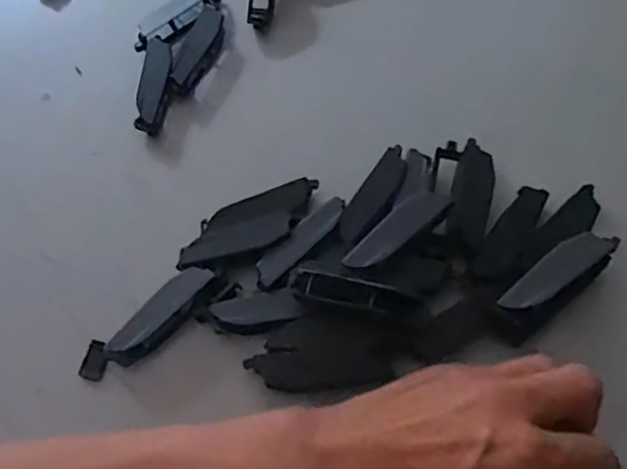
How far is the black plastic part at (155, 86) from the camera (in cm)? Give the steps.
Opposite edges: (164, 40), (146, 133)
Physical size ≈ 6.2 cm
Apparent size = √((164 − 146)² + (133 − 40)²) = 95 px
Focal length ≈ 630 px
Depth = focal length × physical size / apparent size = 630 × 6.2 / 95 = 41.1 cm
